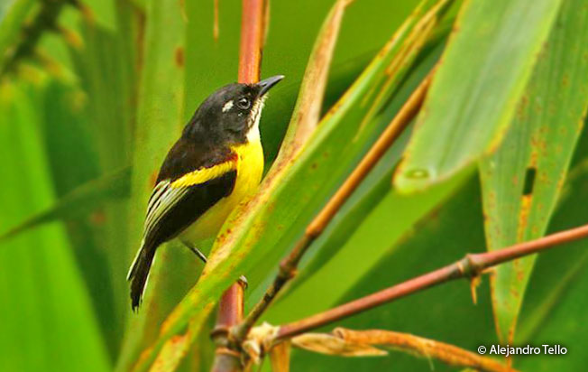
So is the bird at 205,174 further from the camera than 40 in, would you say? No
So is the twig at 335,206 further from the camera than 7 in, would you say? Yes
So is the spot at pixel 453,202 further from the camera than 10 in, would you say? Yes
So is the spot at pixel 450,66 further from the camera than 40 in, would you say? No
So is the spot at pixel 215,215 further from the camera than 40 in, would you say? No
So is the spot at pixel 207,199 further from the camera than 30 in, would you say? No
